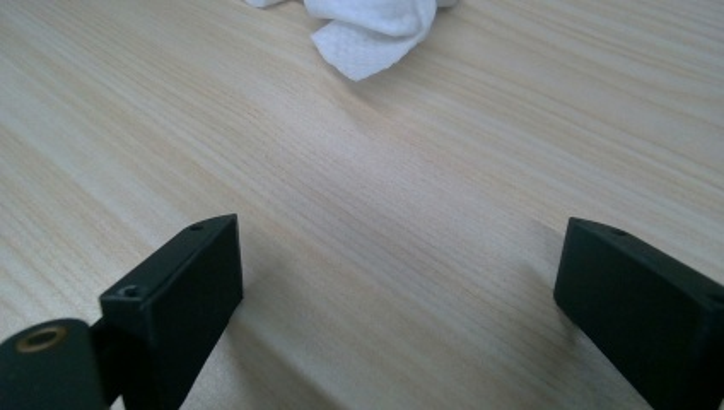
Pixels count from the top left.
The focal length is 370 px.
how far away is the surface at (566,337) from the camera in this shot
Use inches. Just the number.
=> 4
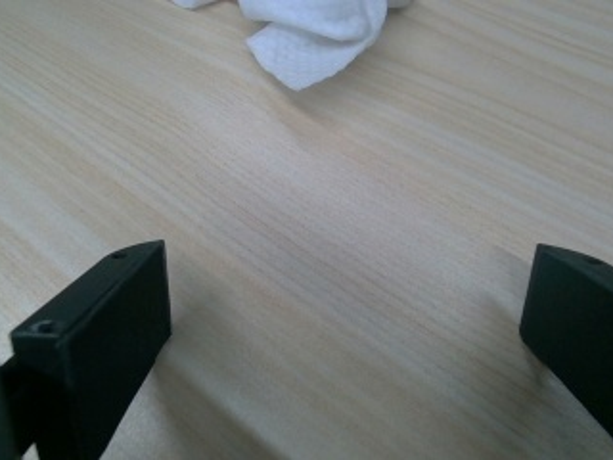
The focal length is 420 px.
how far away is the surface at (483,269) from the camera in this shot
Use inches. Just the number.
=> 4
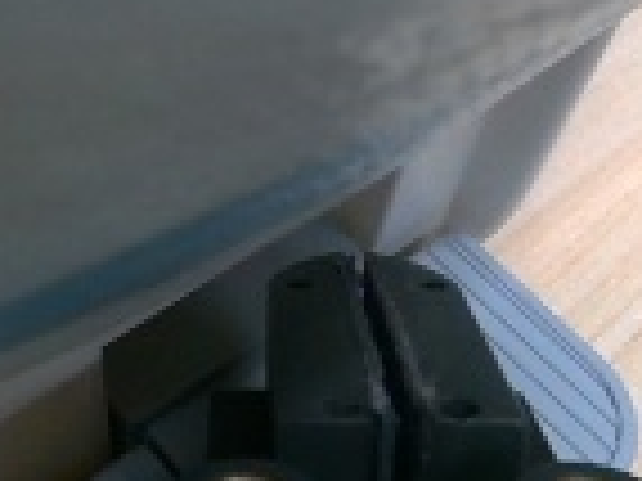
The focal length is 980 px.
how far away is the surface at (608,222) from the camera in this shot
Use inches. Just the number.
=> 6
